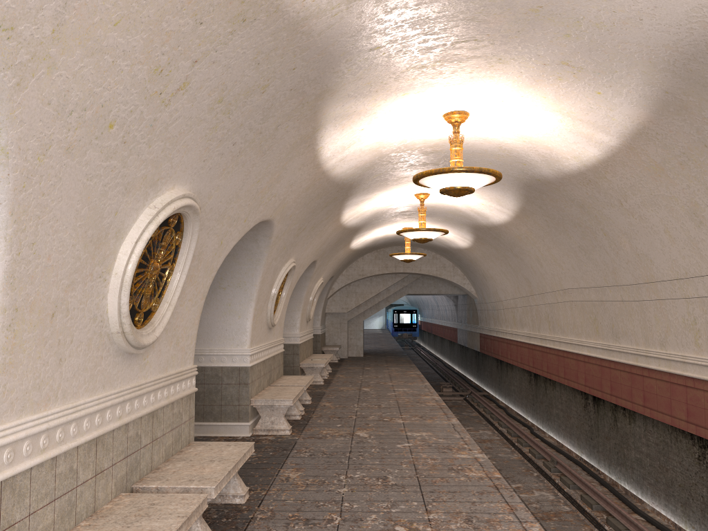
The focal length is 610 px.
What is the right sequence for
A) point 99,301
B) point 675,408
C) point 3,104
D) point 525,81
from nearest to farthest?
point 3,104 < point 99,301 < point 525,81 < point 675,408

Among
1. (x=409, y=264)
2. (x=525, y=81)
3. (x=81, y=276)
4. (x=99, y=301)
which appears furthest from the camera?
(x=409, y=264)

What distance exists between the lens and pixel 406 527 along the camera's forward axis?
5014 mm

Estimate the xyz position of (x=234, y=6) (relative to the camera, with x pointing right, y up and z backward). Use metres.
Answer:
(-0.63, 1.38, -3.26)

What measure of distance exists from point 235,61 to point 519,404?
14.6m

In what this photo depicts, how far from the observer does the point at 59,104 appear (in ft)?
8.68

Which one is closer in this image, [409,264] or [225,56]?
[225,56]

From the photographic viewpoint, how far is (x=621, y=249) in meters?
8.51

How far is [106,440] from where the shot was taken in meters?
4.02

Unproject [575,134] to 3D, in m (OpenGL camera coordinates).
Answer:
(2.47, 1.46, -6.84)

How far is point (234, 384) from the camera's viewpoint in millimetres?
8702

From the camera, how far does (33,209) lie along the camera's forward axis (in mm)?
2819

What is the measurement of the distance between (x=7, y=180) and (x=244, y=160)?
272 cm

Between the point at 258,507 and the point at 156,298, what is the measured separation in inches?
86.5

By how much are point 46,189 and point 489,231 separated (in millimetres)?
11681

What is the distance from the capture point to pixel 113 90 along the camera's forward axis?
2.94m

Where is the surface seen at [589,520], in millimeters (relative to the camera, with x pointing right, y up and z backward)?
(3243, -3509, -8445)

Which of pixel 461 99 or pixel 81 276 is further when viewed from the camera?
pixel 461 99

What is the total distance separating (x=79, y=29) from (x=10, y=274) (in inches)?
44.8

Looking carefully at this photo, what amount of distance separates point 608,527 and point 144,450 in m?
6.18

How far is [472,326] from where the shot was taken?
2328 centimetres

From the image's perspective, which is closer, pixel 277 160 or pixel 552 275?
pixel 277 160

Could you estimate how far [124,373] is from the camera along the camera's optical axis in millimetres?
4318
